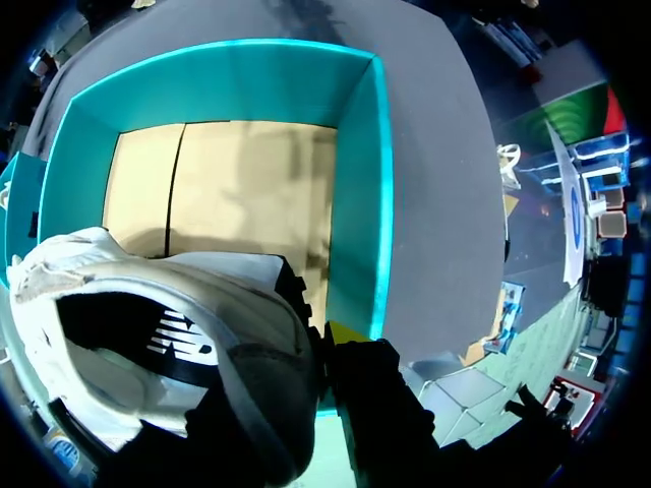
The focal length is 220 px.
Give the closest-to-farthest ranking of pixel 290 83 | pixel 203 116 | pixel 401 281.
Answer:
pixel 290 83
pixel 203 116
pixel 401 281

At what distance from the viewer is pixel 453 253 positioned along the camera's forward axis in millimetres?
304

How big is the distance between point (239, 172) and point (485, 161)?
0.46 meters

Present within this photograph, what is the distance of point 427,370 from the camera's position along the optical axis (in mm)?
947

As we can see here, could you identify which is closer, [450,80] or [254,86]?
[254,86]

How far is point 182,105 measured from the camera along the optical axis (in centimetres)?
18.0

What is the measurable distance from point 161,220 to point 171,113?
0.14 meters

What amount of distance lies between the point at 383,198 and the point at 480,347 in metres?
1.53

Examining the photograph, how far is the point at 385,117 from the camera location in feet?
0.43

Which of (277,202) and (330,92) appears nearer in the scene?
(330,92)

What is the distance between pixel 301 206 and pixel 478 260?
329 mm

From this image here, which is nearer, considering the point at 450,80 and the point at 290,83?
the point at 290,83

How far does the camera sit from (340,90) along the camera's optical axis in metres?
0.18

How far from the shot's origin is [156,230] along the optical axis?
226mm

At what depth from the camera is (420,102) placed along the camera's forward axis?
0.958ft

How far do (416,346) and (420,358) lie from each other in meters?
0.03

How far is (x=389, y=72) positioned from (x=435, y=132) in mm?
140

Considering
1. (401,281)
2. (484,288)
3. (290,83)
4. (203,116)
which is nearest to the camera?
(290,83)

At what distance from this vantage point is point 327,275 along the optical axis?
0.864 ft

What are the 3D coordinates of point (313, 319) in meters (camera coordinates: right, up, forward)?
(-0.006, -0.096, 0.261)

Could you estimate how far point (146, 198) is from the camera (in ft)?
0.73

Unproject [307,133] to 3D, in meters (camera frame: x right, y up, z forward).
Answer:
(-0.014, 0.142, 0.254)

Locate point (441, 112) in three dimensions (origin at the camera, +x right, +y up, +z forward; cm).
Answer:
(23.2, 24.7, 30.0)
